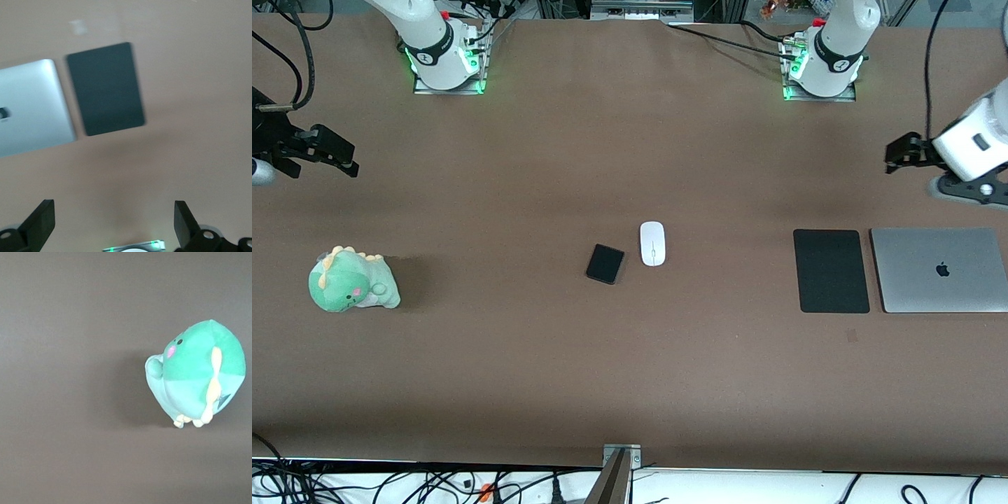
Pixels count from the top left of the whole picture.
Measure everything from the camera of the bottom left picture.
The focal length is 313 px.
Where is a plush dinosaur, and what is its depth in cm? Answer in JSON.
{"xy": [199, 372], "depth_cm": 38.1}
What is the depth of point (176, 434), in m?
0.57
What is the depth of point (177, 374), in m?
0.40
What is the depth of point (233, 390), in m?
0.38
